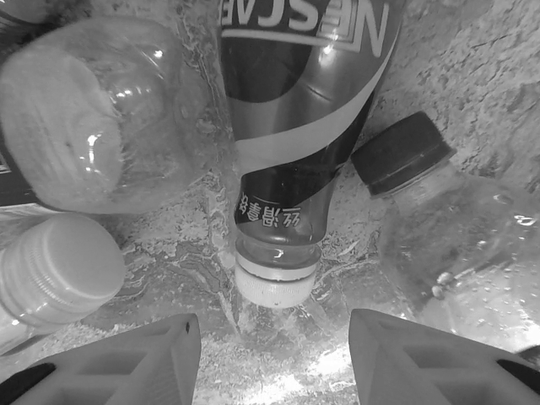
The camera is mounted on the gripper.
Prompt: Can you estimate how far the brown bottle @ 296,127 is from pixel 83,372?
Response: ~7.6 centimetres

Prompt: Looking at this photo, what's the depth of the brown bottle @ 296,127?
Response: ~9.4 centimetres

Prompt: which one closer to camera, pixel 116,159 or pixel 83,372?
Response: pixel 83,372

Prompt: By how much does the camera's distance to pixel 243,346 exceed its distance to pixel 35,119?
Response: ~6.6 centimetres

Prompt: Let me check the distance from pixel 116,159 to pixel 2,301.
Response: ~7.2 centimetres

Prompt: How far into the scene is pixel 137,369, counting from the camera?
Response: ~6.2 centimetres

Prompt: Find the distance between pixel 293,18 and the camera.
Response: ~7.9 centimetres

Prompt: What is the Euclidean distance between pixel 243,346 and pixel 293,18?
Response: ~14.1 centimetres

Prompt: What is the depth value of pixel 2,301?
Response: ~11.8 centimetres

